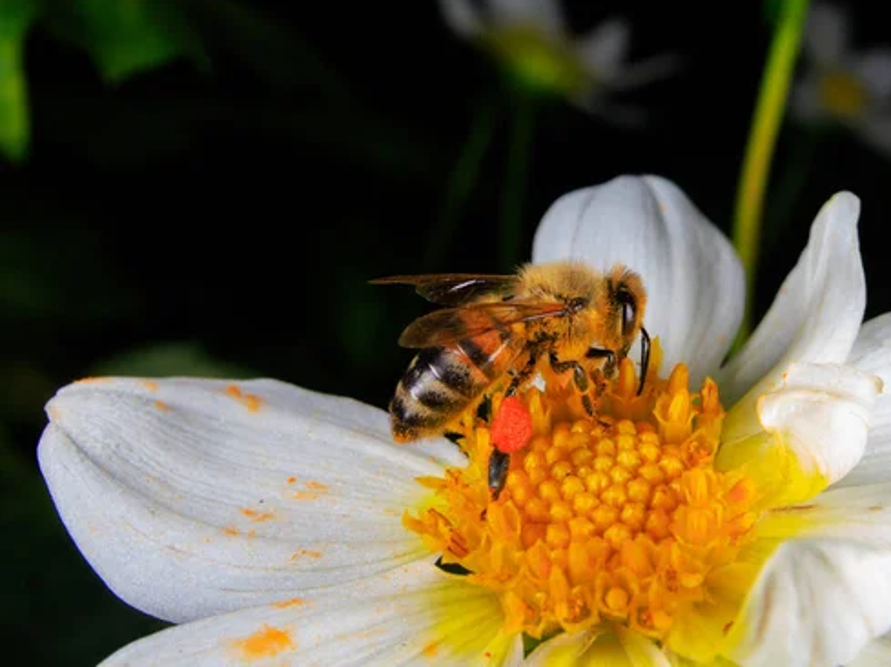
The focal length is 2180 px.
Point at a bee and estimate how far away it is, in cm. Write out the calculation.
Location: (514, 341)
Edges: (398, 385), (645, 297)
Apparent size = sqrt((645 - 398)^2 + (385 - 297)^2) = 262 px
Physical size: about 1.2 cm
Distance from the camera = focal length * physical size / apparent size = 2180 * 1.2 / 262 = 10.0 cm
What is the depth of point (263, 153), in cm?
13.9
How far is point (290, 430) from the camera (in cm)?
10.5
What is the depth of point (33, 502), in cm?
12.0
